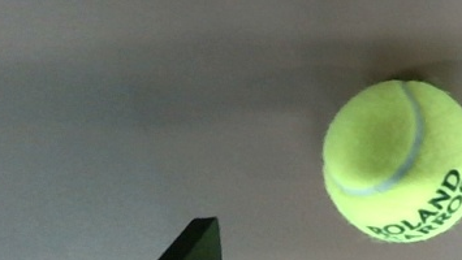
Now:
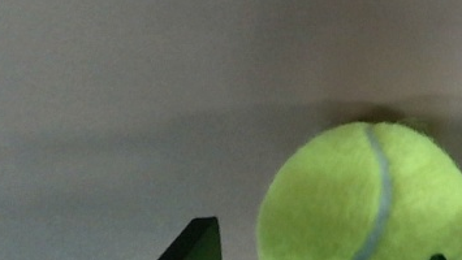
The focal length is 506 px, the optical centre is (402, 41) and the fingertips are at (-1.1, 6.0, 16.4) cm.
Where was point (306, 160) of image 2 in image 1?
[361, 105]
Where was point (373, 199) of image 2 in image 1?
[411, 131]
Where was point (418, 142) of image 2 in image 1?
[439, 94]
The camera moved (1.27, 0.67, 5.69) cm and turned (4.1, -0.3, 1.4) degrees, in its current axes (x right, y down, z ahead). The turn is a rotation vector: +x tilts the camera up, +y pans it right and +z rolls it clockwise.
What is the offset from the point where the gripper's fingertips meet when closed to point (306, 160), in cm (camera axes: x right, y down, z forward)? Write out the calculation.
Match in image 1: (361, 105)
Lens distortion: small
Without the rotation = (361, 105) rotated by (-4.1, 0.3, -1.4) degrees = (365, 143)
Shift in x = 365 - 306 = 59 px
Pixels from centre = 365 - 402 = -37 px
Depth = (focal length * move right - pixels from centre * move ahead) / shift = (506 * 1.27 - (-37) * 5.69) / 59 = (642.62 - (-210.53)) / 59 = 853.15 / 59 = 14.5 cm
Right of the camera = (x - centre x) * depth / focal length = (306 - 402) * 14.5 / 506 = -2.8 cm
Down from the camera = (y - centre y) * depth / focal length = (160 - 41) * 14.5 / 506 = 3.4 cm
Offset = (right, down, depth) - fingertips = (-2.8, 3.4, 14.5) - (-1.1, 6.0, 16.4) = (-1.7, -2.6, -1.9) cm
Between the fingers? no
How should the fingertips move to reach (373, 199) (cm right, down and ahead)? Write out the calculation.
Match in image 1: (411, 131)
Lens distortion: small
Without the rotation = (411, 131) rotated by (-4.1, 0.3, -1.4) degrees = (416, 169)
Shift in x = 416 - 373 = 43 px
Pixels from centre = 416 - 402 = 14 px
Depth = (focal length * move right - pixels from centre * move ahead) / shift = (506 * 1.27 - 14 * 5.69) / 43 = (642.62 - 79.66) / 43 = 562.96 / 43 = 13.1 cm
Right of the camera = (x - centre x) * depth / focal length = (373 - 402) * 13.1 / 506 = -0.8 cm
Down from the camera = (y - centre y) * depth / focal length = (199 - 41) * 13.1 / 506 = 4.1 cm
Offset = (right, down, depth) - fingertips = (-0.8, 4.1, 13.1) - (-1.1, 6.0, 16.4) = (0.3, -1.9, -3.3) cm
Between the fingers? no
